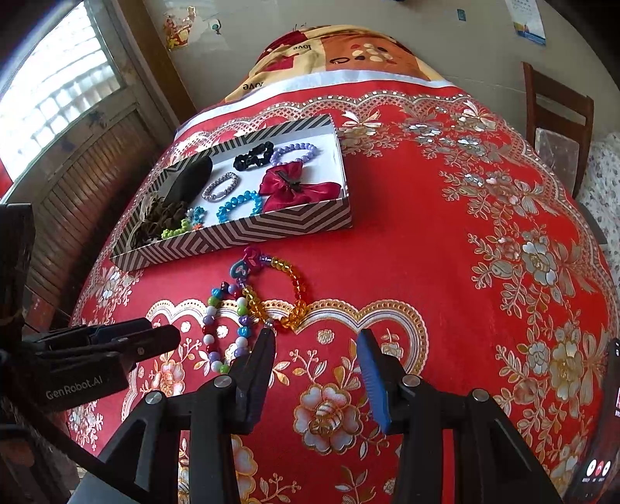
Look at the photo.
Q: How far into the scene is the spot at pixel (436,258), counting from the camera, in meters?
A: Around 0.178 m
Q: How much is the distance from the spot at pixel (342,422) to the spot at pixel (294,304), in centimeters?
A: Around 9.5 cm
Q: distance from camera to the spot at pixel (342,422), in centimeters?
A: Around 13.1 cm
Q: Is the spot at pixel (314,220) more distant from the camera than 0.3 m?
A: No
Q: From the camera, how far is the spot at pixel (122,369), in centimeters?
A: Around 7.9 cm
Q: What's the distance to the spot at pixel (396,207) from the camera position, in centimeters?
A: Around 21.7 cm
